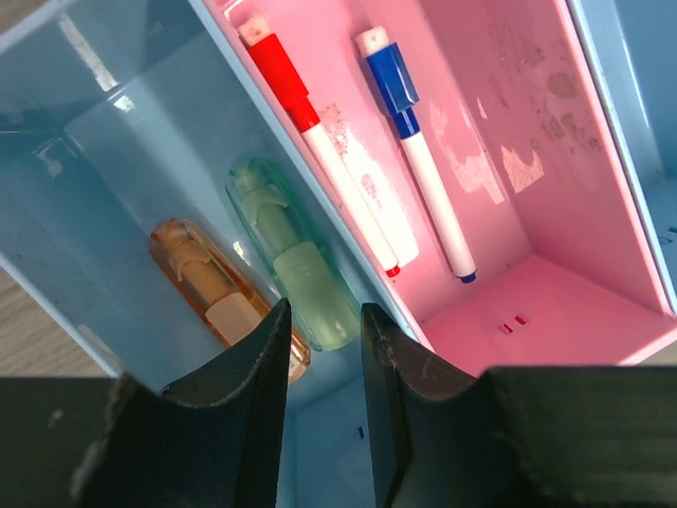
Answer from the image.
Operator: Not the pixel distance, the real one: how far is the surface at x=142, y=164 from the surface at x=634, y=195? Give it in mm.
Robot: 172mm
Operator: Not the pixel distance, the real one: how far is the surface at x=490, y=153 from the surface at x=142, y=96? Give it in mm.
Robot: 144mm
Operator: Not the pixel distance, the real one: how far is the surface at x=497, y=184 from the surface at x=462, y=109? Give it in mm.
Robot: 38mm
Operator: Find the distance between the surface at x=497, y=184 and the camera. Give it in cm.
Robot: 19cm
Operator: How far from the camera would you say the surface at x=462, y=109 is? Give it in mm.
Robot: 175mm
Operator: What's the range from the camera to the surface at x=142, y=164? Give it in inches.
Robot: 6in
